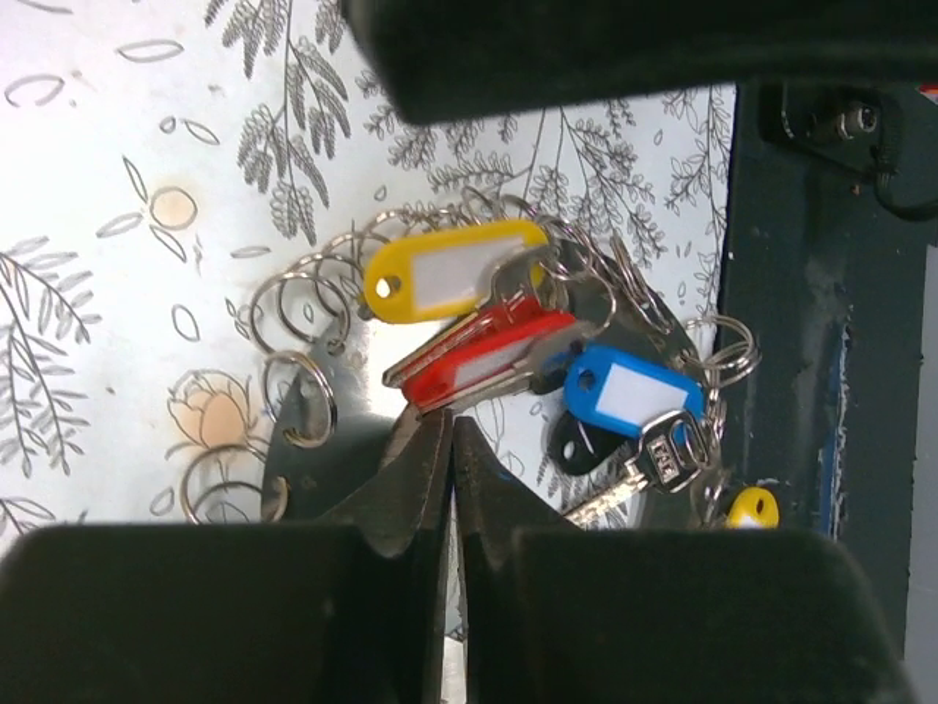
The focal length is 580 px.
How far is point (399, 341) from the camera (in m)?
0.148
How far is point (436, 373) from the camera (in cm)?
14.4
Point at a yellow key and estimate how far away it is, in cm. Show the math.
Location: (434, 275)
Edges: (450, 230), (463, 313)
Span in the image = sqrt((463 - 450)^2 + (313 - 230)^2) = 84 px
True span: about 2.1 cm
Depth = focal length * true span / span in the image = 580 * 2.1 / 84 = 14.5 cm
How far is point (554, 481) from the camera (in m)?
0.167
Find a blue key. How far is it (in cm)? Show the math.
Location: (617, 392)
Edges: (620, 433), (647, 361)
Span in the image = sqrt((647 - 620)^2 + (433 - 361)^2) = 77 px
True span: about 2.2 cm
Depth = focal length * true span / span in the image = 580 * 2.2 / 77 = 16.6 cm
